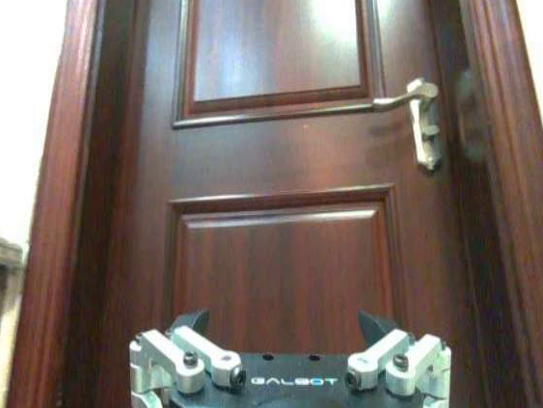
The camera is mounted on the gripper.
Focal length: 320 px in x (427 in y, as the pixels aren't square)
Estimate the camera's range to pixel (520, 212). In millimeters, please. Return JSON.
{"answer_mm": 459}
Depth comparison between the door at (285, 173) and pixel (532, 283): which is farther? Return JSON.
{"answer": "door at (285, 173)"}
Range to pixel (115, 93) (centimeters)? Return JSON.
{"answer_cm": 65.2}
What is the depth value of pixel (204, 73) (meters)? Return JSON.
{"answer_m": 0.696}
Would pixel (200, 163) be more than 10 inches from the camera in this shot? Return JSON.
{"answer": true}
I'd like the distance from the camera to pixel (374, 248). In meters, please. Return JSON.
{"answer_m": 0.577}
